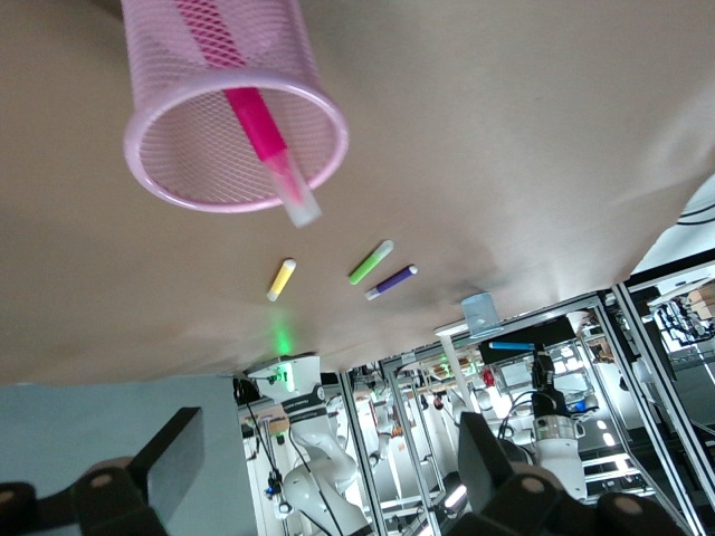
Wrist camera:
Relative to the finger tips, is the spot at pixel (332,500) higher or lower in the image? Lower
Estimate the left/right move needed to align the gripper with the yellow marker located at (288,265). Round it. 3 inches to the left
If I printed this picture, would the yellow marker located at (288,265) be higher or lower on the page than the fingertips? Higher
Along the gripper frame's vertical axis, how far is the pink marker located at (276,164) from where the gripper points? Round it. 4 inches up
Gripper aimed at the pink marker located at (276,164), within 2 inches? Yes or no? No
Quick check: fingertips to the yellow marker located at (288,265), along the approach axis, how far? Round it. 16 inches
